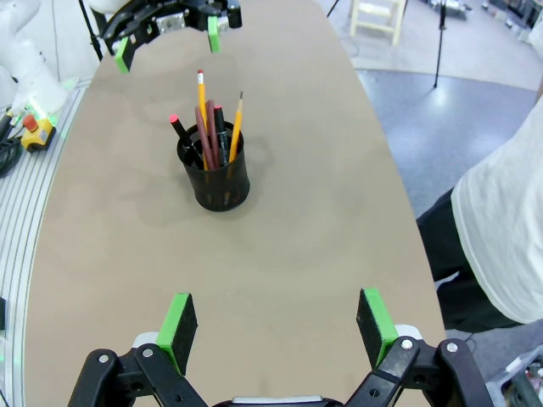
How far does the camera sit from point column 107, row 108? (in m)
0.551

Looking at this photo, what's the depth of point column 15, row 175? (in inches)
25.4

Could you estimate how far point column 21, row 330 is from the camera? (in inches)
18.0

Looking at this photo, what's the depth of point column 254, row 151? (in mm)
485

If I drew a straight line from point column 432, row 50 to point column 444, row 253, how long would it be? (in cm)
251.8

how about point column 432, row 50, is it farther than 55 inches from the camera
Yep

